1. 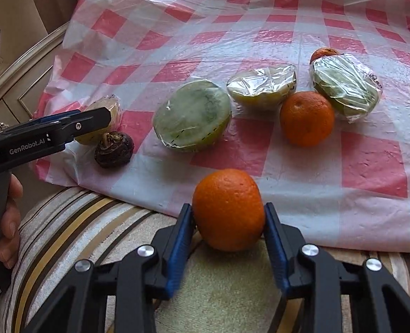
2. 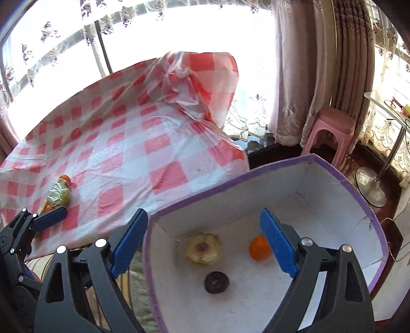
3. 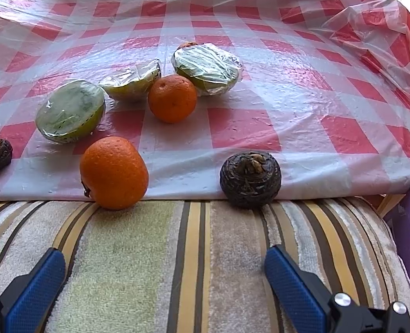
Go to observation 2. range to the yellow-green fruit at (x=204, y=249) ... 9.3 inches
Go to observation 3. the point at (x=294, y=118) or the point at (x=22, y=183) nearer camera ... The point at (x=22, y=183)
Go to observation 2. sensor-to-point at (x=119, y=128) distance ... 17.0 inches
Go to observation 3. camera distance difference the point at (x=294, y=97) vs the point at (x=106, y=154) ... 4.9 inches
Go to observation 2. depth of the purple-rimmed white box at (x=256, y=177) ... 9.3 inches
